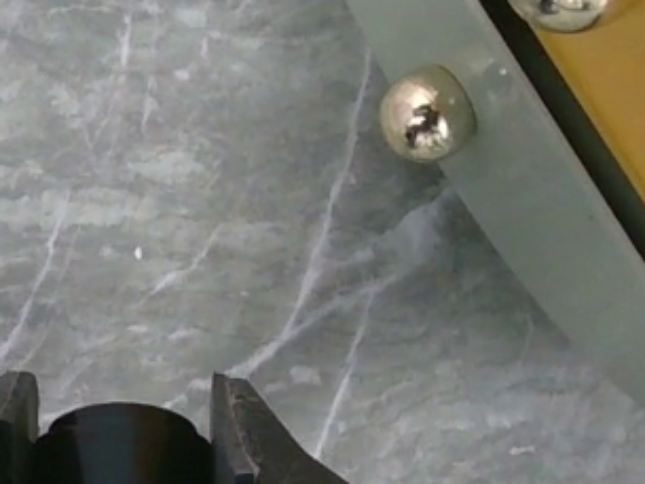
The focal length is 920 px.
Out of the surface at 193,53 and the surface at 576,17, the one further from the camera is the surface at 193,53.
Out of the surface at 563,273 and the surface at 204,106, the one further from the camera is the surface at 204,106.
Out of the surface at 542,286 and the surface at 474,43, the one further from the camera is the surface at 542,286.
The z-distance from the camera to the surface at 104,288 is 0.275 m.
